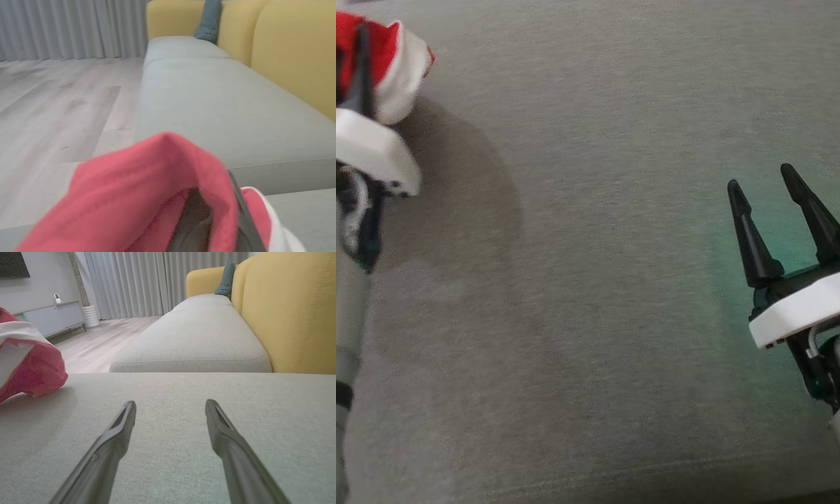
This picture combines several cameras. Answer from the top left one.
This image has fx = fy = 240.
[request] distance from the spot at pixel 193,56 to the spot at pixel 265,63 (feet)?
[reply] about 1.3 ft
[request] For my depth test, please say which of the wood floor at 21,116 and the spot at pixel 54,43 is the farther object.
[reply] the spot at pixel 54,43
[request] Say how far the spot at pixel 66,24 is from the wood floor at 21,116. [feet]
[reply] about 6.7 ft
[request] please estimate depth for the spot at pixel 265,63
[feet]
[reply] about 4.0 ft
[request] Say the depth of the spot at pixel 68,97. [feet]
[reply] about 6.6 ft
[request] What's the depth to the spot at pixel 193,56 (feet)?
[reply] about 4.6 ft
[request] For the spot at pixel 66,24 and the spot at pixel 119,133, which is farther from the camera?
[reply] the spot at pixel 66,24
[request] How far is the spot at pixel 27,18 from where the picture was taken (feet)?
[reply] about 10.8 ft
